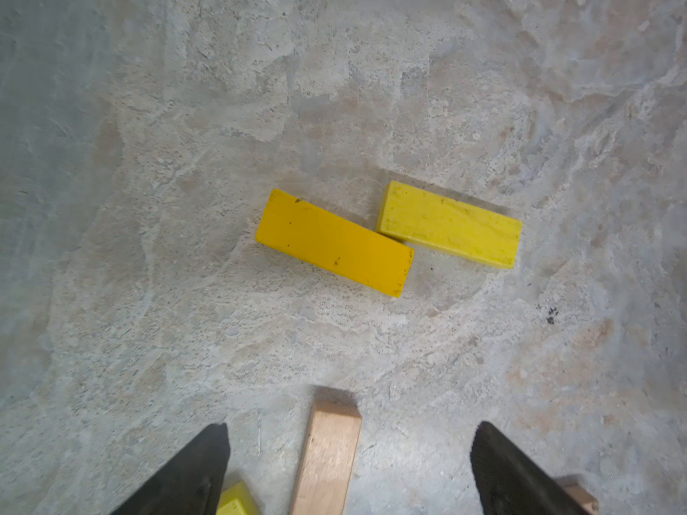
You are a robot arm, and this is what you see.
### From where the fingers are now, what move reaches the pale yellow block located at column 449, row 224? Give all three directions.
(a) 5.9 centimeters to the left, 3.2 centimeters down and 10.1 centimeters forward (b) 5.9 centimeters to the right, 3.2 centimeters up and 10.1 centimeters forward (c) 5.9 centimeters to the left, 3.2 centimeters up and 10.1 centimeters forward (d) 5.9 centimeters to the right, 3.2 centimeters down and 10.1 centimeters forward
b

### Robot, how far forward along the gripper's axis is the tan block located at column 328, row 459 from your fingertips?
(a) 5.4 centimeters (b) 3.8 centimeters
b

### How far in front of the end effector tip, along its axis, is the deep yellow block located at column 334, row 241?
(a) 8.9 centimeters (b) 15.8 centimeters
a

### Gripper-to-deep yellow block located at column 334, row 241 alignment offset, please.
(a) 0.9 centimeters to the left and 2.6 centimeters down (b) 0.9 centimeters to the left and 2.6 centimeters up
b

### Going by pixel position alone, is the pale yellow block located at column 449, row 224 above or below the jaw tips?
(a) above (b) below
a

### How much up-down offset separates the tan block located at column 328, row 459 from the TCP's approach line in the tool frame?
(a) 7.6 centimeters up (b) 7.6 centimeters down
b

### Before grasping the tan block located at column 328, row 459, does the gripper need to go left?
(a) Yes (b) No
a

